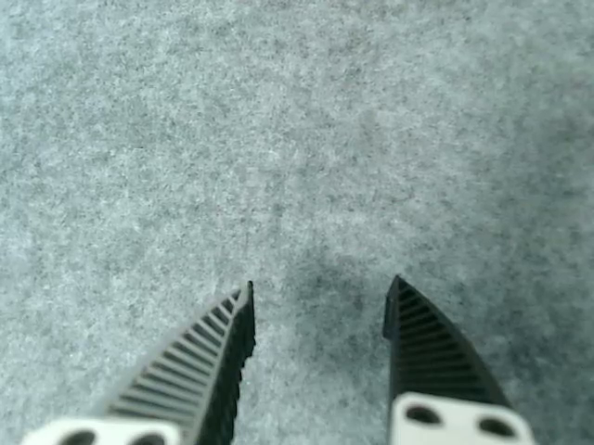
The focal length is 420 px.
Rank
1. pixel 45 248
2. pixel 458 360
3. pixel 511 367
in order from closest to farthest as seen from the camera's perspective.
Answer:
pixel 458 360, pixel 511 367, pixel 45 248

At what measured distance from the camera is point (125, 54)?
175 mm

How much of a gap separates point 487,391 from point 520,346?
1.93 inches

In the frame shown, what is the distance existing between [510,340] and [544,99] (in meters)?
0.076

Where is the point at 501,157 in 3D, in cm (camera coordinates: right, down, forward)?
(6.7, -1.8, 13.4)

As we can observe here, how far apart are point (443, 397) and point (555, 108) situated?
0.101m

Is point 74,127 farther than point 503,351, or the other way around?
point 74,127

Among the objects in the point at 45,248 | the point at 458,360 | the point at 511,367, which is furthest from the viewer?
the point at 45,248

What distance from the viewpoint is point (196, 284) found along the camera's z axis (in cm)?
14.9

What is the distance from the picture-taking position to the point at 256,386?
138 millimetres

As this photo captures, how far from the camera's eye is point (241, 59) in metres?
0.162

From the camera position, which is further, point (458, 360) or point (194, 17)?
point (194, 17)

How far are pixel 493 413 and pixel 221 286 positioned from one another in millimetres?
94

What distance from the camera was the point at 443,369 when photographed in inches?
3.53

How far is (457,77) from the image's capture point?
0.142 m

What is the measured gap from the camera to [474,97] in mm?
140

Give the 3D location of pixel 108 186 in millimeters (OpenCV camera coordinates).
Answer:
(-70, -11, 165)

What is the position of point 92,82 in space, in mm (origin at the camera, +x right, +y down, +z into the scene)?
(-82, -55, 176)

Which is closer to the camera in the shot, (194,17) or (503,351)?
(503,351)

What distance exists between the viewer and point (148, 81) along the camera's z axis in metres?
0.170

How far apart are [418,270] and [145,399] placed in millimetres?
87

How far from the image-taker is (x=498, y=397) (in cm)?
8.2

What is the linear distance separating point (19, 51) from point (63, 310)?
0.390 feet
